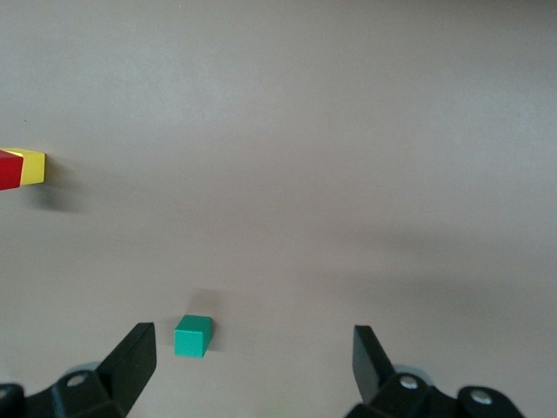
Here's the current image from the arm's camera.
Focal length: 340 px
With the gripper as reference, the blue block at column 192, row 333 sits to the left.
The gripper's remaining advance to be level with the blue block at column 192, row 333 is 37cm.
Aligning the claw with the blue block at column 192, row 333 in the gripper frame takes 13cm to the left and 19cm down.
